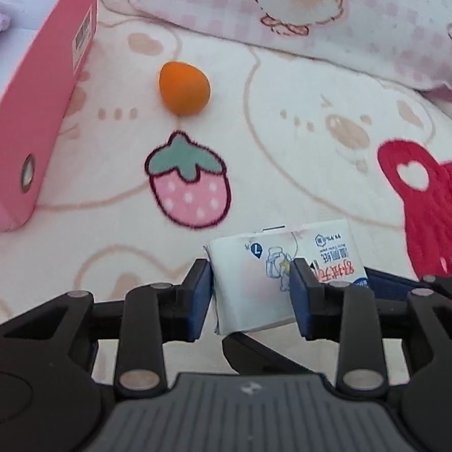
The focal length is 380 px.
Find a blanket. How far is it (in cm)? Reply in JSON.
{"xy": [295, 181], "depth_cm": 31.4}
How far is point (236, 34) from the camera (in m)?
0.37
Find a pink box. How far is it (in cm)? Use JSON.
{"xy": [41, 79], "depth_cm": 20.5}
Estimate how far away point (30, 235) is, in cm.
22.9
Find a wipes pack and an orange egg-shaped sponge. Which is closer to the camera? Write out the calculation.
Wipes pack: pixel (240, 273), depth: about 15.4 cm
Orange egg-shaped sponge: pixel (184, 89), depth: about 29.6 cm
Comparison: 15.4 < 29.6
Closer: wipes pack
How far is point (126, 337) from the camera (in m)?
0.07
